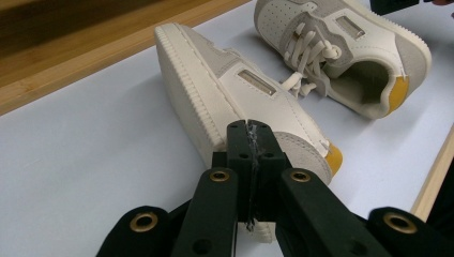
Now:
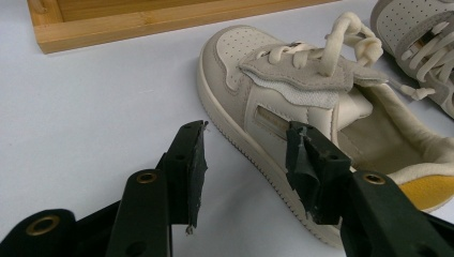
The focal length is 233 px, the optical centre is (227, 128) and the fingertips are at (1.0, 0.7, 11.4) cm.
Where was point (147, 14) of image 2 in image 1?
[27, 80]
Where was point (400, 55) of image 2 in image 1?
[283, 55]
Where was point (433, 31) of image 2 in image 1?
[296, 32]
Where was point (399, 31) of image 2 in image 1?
[276, 34]
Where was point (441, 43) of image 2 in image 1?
[305, 42]
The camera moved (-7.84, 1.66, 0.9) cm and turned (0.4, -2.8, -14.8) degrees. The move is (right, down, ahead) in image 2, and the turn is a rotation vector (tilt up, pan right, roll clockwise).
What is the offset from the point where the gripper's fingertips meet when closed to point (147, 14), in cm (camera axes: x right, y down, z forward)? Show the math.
In image 1: (27, 80)
Lens distortion: small
Without the rotation = (27, 80) rotated by (-0.4, 2.8, 14.8) degrees = (64, 37)
Parallax in x = 64 - 147 = -83 px
Pixels from centre = 64 - 227 = -163 px
Depth = (focal length · move right - pixels from centre · move ahead) / parallax = (233 · (-7.84) - (-163) · 0.9) / (-83) = (-1826.72 - (-146.7)) / (-83) = -1680.02 / (-83) = 20.2 cm
Right of the camera = (x - centre x) · depth / focal length = (147 - 227) · 20.2 / 233 = -6.9 cm
Down from the camera = (y - centre y) · depth / focal length = (14 - 128) · 20.2 / 233 = -9.9 cm
From the fingertips = (right, down, depth) - fingertips = (-6.9, -9.9, 20.2) - (1.0, 0.7, 11.4) = (-7.9, -10.6, 8.8) cm
Between the fingers? no
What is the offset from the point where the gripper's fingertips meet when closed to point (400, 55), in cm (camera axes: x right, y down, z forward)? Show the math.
In image 1: (283, 55)
Lens distortion: small
Without the rotation = (283, 55) rotated by (-0.4, 2.8, 14.8) degrees = (312, 74)
Parallax in x = 312 - 400 = -88 px
Pixels from centre = 312 - 227 = 85 px
Depth = (focal length · move right - pixels from centre · move ahead) / parallax = (233 · (-7.84) - 85 · 0.9) / (-88) = (-1826.72 - 76.5) / (-88) = -1903.22 / (-88) = 21.6 cm
Right of the camera ≈ 16.3 cm
Down from the camera ≈ -6.9 cm
From the fingertips = (right, down, depth) - fingertips = (16.3, -6.9, 21.6) - (1.0, 0.7, 11.4) = (15.3, -7.6, 10.2) cm
Between the fingers? no
